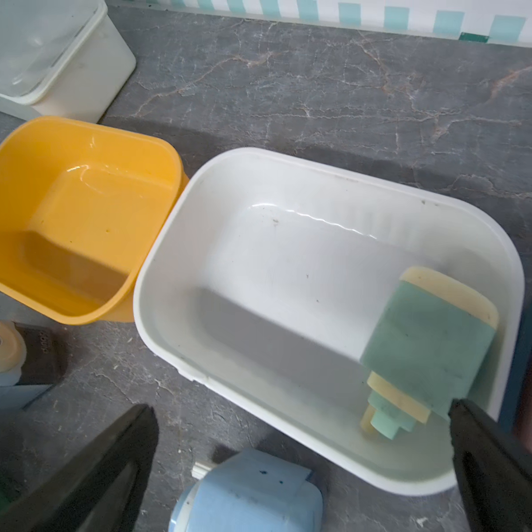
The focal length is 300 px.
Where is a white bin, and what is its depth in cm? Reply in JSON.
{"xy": [289, 240], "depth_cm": 28.2}
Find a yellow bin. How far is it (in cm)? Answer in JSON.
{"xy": [59, 217], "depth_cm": 35.9}
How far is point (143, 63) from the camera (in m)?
0.429
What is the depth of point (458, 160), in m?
0.276
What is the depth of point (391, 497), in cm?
20.5
